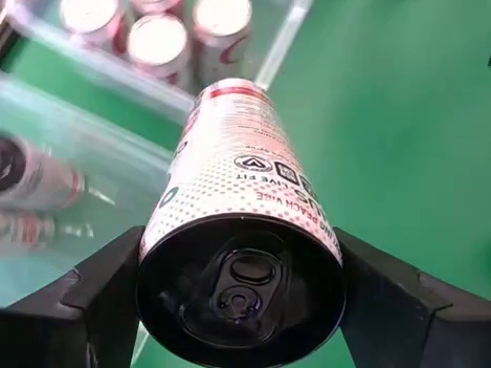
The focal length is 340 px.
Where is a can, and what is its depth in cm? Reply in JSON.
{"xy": [240, 217], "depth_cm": 8.2}
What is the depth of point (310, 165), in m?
0.450
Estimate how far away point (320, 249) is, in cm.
8.4
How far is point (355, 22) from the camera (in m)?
0.478
